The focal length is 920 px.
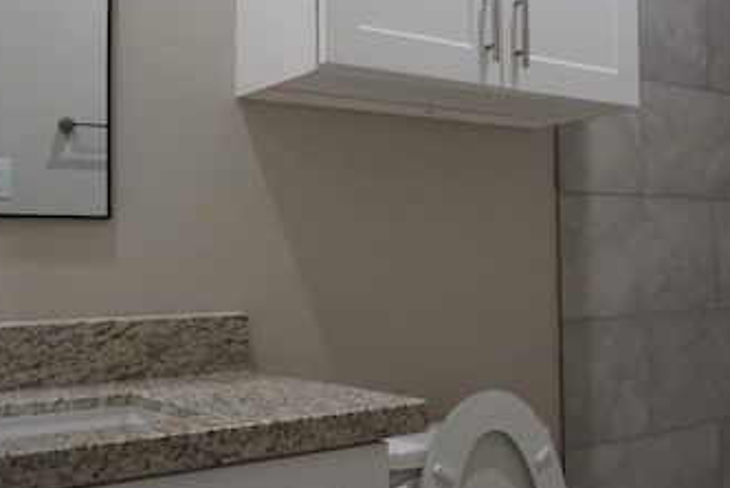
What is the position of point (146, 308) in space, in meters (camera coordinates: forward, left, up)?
(1.67, 0.38, -0.11)

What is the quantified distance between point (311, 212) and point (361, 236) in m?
0.13

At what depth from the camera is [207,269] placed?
173cm

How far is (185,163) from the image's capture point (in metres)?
1.71

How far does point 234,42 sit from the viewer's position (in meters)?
1.76

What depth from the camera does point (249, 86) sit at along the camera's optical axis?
68.0 inches

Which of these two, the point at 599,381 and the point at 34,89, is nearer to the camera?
the point at 34,89

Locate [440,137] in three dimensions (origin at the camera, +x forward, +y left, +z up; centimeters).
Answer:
(202, -17, 24)

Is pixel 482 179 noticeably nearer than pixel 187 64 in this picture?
No

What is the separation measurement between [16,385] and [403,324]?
0.77 meters

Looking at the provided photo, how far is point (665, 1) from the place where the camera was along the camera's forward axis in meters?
2.43

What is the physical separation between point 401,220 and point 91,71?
0.69 m

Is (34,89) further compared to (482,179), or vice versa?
(482,179)

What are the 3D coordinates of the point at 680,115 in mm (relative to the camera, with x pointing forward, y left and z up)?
(2443, -867, 354)

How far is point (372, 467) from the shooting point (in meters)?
1.23

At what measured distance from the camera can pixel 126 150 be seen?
165cm

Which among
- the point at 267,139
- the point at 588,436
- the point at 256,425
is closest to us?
the point at 256,425

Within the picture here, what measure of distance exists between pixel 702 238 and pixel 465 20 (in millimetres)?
1186

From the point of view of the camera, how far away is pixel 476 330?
2065 millimetres

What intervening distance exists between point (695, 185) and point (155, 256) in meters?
1.52

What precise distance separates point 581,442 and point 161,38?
1343 millimetres

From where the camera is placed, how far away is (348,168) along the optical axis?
6.20ft

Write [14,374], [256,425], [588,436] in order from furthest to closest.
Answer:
[588,436] → [14,374] → [256,425]
